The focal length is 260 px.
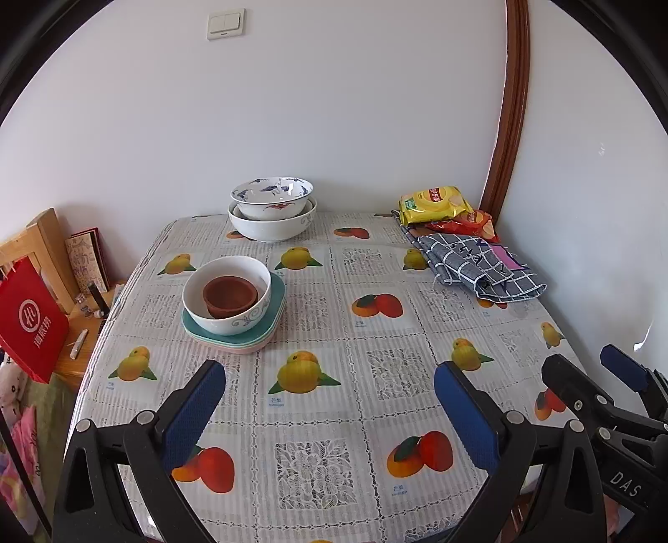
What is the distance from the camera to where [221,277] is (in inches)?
13.14

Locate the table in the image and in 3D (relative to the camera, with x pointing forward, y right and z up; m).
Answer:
(417, 292), at (0.444, 0.158, -0.003)

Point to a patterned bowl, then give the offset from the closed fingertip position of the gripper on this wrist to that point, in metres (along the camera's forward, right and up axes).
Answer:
[272, 196], offset (0.459, -0.142, 0.267)

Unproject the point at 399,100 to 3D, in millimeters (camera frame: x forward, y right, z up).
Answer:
(513, 179, 490)

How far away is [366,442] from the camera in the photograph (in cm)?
24.8

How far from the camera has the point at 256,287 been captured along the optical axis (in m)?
0.349

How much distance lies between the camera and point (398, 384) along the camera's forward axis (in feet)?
1.002

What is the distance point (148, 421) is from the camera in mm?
61

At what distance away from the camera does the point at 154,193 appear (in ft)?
1.815

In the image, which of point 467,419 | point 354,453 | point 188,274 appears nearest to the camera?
point 467,419

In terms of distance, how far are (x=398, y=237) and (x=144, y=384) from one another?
1.923 feet

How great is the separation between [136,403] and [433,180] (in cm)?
85.1

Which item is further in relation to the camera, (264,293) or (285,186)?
(285,186)

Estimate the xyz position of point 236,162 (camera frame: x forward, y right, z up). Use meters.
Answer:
(0.560, -0.237, 0.323)

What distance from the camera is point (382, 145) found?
59.0cm

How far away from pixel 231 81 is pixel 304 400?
674mm

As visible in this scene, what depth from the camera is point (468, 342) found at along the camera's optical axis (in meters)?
0.365

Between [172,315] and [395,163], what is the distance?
638 mm

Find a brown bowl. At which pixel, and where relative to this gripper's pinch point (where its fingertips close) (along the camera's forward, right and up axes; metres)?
(229, 294), offset (0.196, -0.134, 0.030)

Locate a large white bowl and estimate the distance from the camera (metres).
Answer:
[272,227], 0.474 metres

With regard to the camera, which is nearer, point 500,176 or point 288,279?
point 288,279
